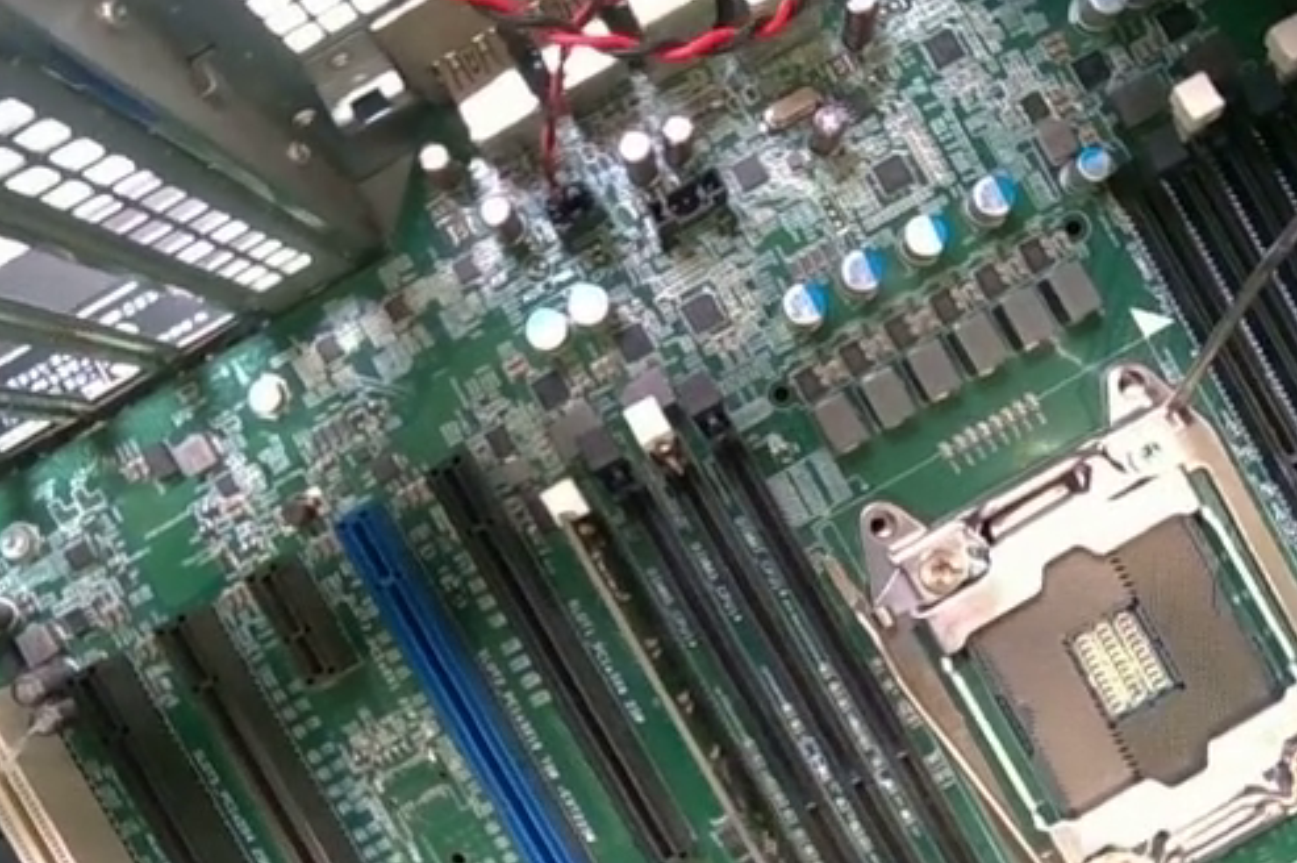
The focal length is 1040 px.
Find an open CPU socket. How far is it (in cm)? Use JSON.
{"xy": [1119, 661], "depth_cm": 20.6}
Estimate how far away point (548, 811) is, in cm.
20.3
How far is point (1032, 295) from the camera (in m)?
0.198
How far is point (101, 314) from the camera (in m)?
0.175
